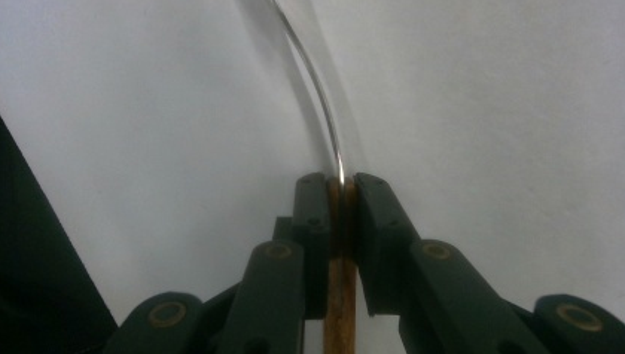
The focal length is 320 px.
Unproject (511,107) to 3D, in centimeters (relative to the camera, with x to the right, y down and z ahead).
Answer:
(6.9, -2.4, 11.2)

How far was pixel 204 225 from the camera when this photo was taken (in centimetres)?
11.3

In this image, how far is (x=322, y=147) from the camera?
4.36 inches

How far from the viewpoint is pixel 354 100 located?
0.11 m

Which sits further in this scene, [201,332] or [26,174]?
[26,174]

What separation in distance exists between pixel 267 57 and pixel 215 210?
5.5cm

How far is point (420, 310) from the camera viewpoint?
61 millimetres

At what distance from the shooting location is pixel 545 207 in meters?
0.12

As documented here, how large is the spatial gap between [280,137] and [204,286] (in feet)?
0.20

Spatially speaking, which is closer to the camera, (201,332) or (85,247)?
(201,332)

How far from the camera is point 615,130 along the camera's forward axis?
0.378 ft

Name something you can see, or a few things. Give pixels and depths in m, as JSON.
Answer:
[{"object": "fork", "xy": [338, 222], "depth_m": 0.090}]

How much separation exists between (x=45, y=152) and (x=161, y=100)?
0.04m

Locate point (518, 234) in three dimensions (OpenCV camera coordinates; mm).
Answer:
(77, 21, 120)

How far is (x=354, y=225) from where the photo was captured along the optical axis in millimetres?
89

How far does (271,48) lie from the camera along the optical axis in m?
0.10

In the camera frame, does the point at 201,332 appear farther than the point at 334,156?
No

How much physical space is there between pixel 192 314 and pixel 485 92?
111 millimetres
